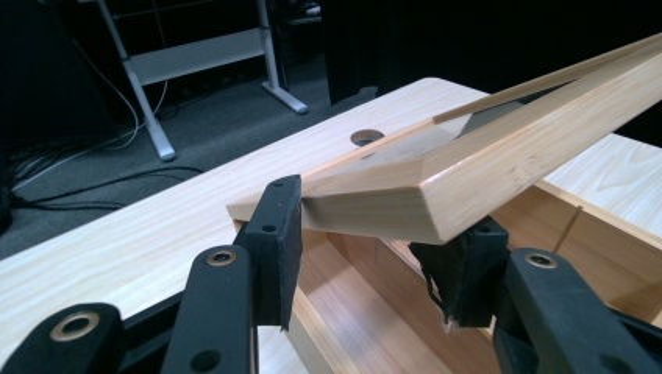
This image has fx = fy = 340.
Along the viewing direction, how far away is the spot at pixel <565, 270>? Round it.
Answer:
The spot at pixel <565, 270> sits about 3 in away.
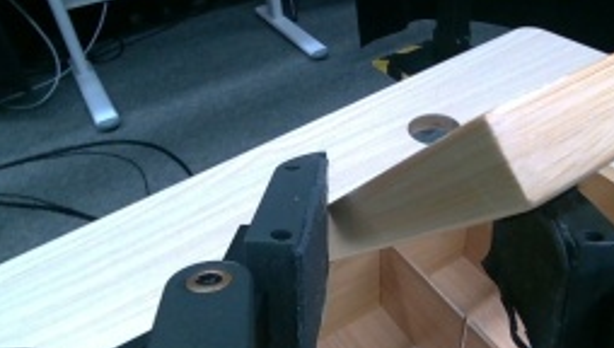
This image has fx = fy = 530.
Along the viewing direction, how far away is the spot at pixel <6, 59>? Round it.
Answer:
The spot at pixel <6, 59> sits about 65 in away.
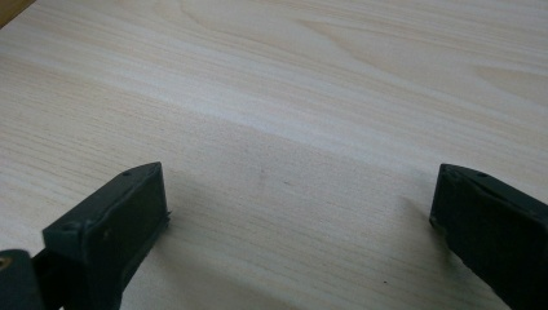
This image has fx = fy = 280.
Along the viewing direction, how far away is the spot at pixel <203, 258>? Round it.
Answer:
The spot at pixel <203, 258> sits about 4 in away.
